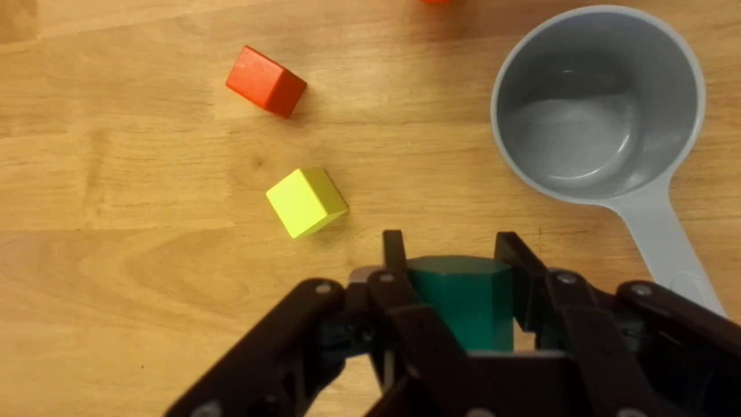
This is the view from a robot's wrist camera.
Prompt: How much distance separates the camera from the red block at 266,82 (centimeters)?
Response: ~25.5 centimeters

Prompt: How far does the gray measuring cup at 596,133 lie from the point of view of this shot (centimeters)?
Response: ~23.9 centimeters

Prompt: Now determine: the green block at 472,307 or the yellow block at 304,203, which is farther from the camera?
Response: the yellow block

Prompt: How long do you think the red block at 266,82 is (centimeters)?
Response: ~4.4 centimeters

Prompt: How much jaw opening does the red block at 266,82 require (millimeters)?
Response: ~28 millimeters

